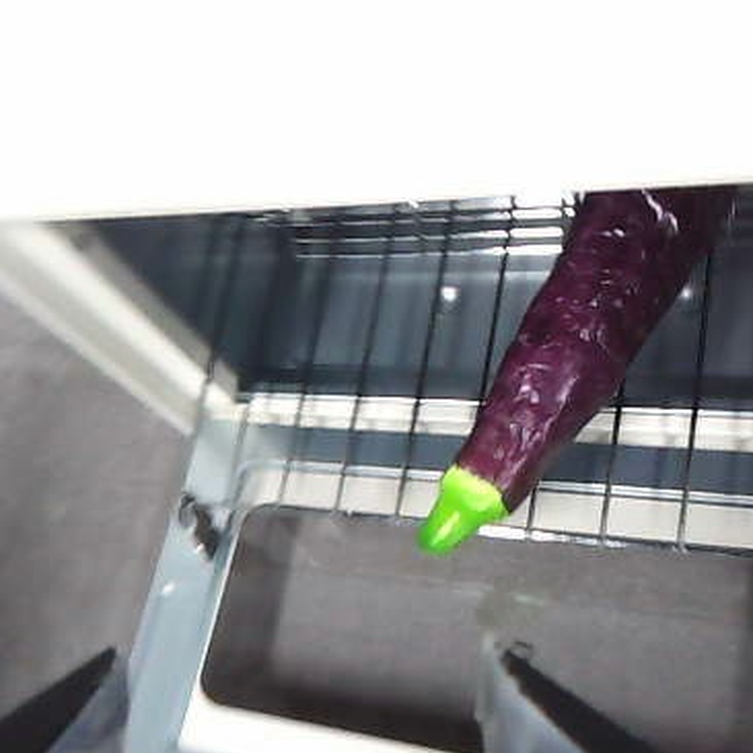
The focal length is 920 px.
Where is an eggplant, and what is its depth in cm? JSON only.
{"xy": [632, 247], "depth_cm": 26.5}
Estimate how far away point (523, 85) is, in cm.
20.2
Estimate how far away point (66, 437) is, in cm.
48.2
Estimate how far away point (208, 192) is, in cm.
22.8
